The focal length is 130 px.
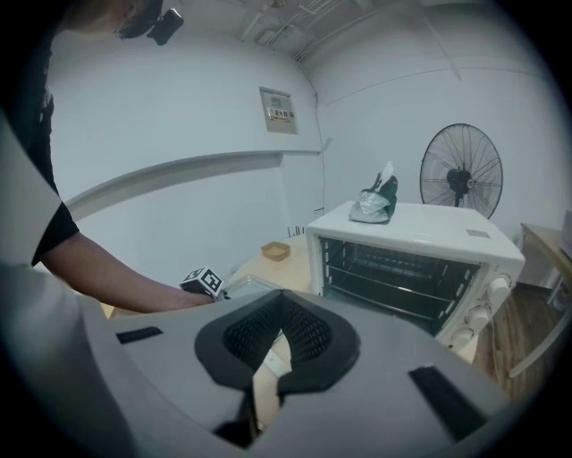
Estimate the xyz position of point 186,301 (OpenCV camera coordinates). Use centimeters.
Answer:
(-20.7, 15.8, 22.6)

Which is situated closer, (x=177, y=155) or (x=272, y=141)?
(x=177, y=155)

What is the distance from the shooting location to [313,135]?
1.573 metres

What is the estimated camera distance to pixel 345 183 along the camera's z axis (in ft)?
5.313

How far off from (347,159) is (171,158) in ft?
5.971

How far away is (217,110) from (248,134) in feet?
1.186

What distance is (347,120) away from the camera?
4.327 ft

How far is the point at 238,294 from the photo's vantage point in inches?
19.16

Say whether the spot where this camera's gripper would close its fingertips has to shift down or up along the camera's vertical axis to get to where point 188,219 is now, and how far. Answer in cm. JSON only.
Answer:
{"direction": "up", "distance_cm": 11.7}

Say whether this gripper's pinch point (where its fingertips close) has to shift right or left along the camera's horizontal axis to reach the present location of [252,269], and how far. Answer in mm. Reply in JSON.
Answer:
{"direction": "left", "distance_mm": 152}

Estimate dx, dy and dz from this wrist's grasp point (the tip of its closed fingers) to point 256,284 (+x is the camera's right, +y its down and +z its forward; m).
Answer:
(-0.113, 0.189, 0.433)

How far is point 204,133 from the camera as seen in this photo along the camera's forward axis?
2.870 ft

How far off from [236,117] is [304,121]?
2.971 feet

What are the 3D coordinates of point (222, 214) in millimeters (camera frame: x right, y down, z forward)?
(-595, -121, 1220)

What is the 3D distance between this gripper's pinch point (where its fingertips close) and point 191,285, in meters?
0.297

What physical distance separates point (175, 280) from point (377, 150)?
245.7 cm

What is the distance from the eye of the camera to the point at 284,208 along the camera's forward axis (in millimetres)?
1654

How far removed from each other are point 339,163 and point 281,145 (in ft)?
2.620

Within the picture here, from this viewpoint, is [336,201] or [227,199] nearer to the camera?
[227,199]

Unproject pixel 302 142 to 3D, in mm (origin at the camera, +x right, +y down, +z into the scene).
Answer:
(222, -1031, 1488)

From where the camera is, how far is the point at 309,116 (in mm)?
1498

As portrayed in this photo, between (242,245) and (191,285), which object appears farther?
(242,245)

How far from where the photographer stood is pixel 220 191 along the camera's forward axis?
1179mm

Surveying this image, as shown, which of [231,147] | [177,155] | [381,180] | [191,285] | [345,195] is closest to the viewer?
[381,180]

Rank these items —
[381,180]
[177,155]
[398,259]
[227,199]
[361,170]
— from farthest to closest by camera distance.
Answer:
[361,170], [227,199], [177,155], [398,259], [381,180]

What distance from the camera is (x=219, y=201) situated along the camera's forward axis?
1190 mm

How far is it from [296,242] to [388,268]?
534 mm
